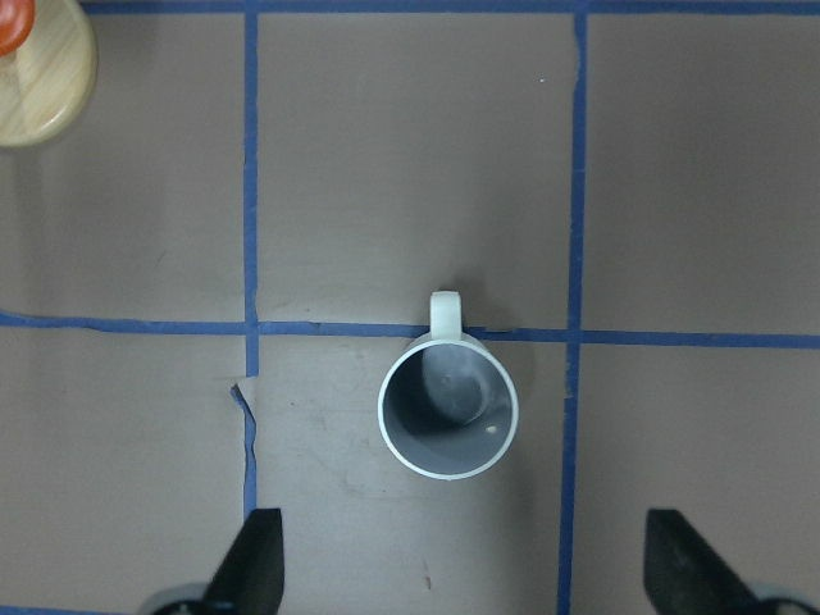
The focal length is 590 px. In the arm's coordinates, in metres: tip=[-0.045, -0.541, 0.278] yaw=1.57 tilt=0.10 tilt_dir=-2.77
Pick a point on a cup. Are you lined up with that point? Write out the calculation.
Cup: at (449, 400)
Going straight down, the gripper lands at: (447, 377)
Error right in the picture ≈ 0.001 m
Error up in the picture ≈ -0.017 m
Picture right, in the arm's axes = (cos(yaw), sin(yaw)) = (cos(1.57), sin(1.57)) = (0.001, 1.000)
Picture up, in the arm's axes = (-sin(yaw), cos(yaw)) = (-1.000, 0.001)
Move = error right · picture right + error up · picture up = 0.001 · (0.001, 1.000) + (-0.017) · (-1.000, 0.001) = (0.017, 0.001) m
New position = tip + move = (-0.045, -0.541) + (0.017, 0.001) = (-0.028, -0.540) m
Length of the move = √(0.017² + 0.001²) = 0.017 m
Lined up (within 0.02 m)? 0.017 < 0.02, so yes
